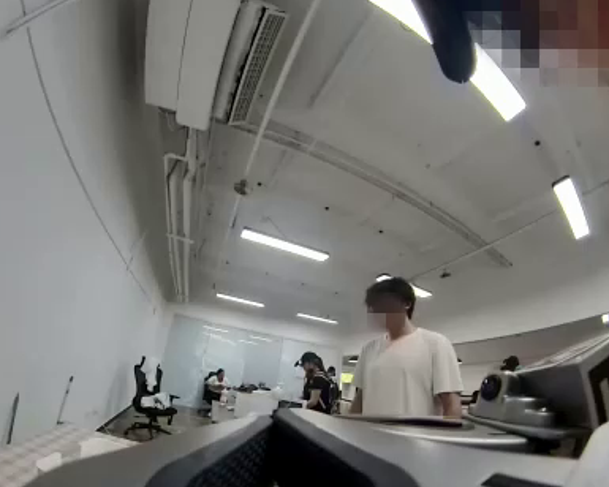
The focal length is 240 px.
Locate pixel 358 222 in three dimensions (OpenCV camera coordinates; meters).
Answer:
(0.746, -0.304, 3.374)

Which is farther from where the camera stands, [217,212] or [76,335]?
[217,212]

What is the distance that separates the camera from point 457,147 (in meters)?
2.088

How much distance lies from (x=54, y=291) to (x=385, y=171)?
2.963m

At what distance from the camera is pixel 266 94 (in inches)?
72.22

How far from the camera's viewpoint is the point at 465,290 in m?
3.955

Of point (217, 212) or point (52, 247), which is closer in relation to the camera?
point (52, 247)

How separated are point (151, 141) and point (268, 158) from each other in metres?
1.208

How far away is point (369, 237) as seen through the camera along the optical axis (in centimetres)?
368.1

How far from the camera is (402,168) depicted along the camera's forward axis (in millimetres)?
2411

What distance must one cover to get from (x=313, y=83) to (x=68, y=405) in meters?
3.310

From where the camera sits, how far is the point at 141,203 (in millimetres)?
2236

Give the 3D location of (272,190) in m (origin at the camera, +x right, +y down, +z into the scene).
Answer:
(-0.384, -0.670, 2.997)

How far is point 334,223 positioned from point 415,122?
176.9 cm

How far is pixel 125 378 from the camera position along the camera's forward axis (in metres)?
2.539

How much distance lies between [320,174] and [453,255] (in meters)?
2.644

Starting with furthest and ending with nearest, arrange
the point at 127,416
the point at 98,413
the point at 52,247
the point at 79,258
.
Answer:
the point at 127,416 > the point at 98,413 > the point at 79,258 > the point at 52,247

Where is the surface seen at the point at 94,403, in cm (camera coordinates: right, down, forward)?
(-219.8, 159.9, 154.0)

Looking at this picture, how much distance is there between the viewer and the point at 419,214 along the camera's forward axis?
307.1 centimetres

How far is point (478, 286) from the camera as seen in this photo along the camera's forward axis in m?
3.765

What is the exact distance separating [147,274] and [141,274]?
0.928 feet

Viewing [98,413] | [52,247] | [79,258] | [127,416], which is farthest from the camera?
[127,416]

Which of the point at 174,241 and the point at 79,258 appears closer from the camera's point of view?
the point at 79,258
